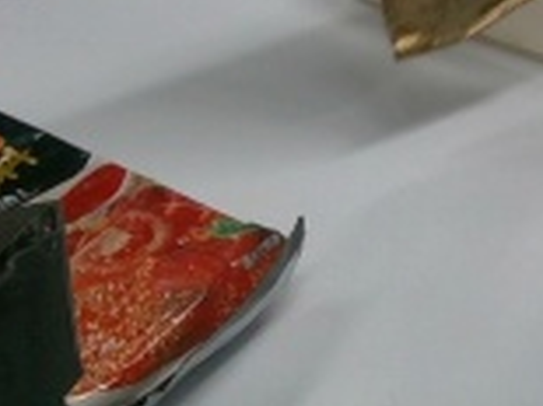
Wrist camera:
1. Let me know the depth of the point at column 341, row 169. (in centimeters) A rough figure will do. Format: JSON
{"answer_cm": 32}
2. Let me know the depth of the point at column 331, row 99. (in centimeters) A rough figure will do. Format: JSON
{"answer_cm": 37}
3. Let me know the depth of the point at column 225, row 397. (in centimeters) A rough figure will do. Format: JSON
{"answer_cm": 22}
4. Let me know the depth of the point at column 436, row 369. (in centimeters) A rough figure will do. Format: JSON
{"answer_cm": 23}
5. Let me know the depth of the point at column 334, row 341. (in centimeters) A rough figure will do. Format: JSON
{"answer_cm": 24}
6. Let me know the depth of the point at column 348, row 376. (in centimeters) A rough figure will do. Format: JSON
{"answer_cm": 23}
